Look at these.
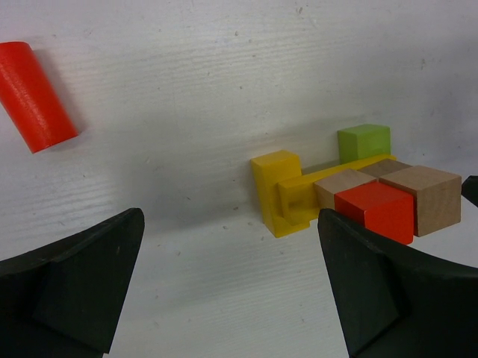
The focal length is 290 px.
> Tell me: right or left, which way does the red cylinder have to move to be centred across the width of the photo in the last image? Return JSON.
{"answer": "right"}
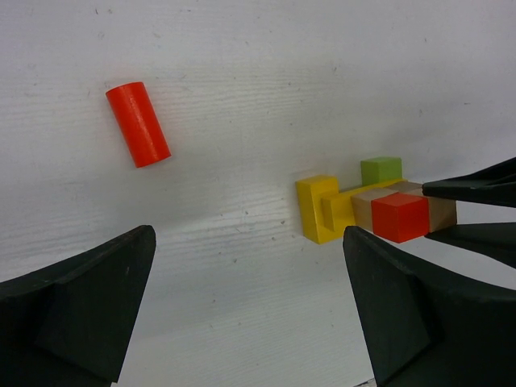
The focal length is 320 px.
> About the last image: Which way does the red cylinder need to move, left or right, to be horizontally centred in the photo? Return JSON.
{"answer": "right"}
